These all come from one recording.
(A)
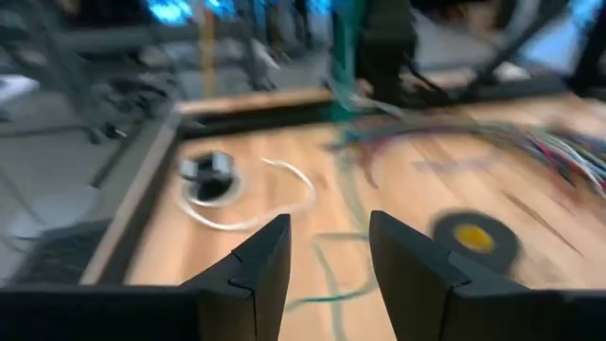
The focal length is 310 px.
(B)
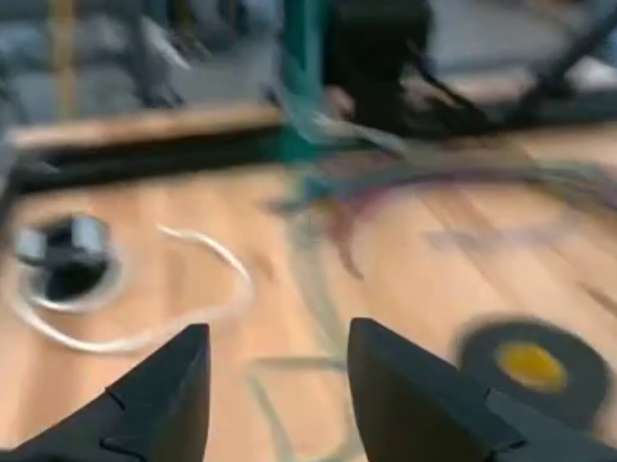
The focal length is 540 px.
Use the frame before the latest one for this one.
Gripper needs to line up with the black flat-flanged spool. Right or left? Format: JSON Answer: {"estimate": "right"}
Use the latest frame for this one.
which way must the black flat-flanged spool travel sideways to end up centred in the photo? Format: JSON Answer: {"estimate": "left"}
